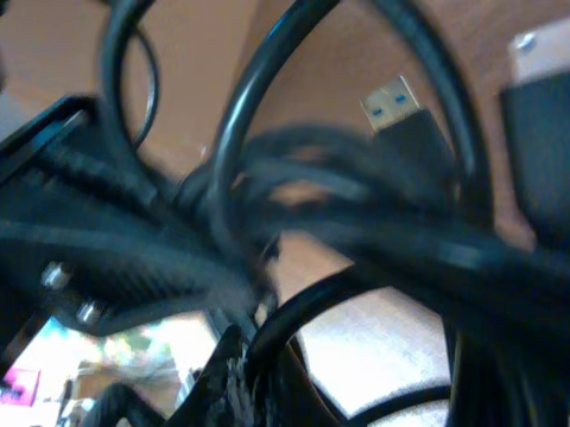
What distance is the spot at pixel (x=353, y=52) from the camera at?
Its depth is about 437mm.
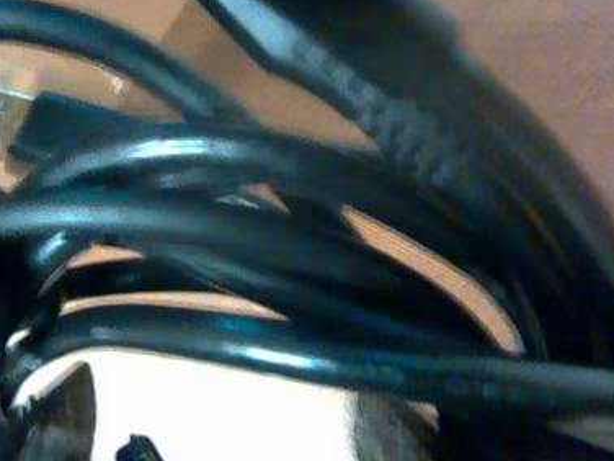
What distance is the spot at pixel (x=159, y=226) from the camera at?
Its depth is about 60mm.
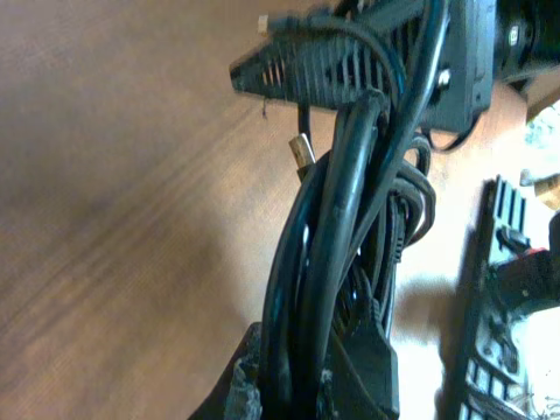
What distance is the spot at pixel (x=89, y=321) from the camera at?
Its depth is about 274mm.
